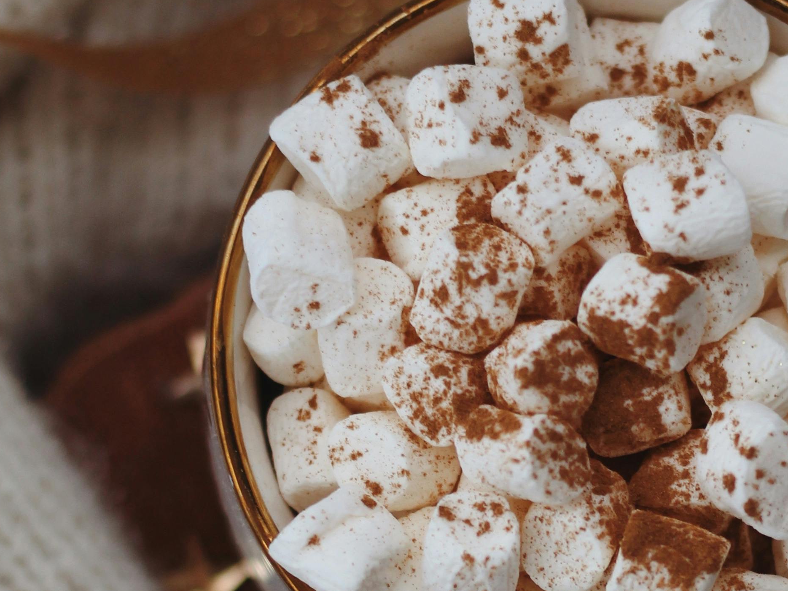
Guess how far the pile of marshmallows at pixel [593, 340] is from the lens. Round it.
26 cm

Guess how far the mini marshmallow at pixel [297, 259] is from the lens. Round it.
26 cm

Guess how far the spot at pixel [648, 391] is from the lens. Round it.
27 cm

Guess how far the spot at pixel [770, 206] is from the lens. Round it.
26 cm

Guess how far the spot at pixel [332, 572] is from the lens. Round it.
26 cm

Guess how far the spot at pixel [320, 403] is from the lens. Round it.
27 cm

